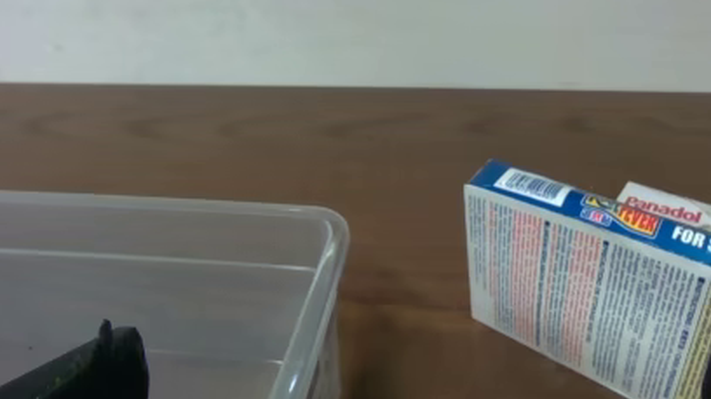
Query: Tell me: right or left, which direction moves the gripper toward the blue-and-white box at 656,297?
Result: right
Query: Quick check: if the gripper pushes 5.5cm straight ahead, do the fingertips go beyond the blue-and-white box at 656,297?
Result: No
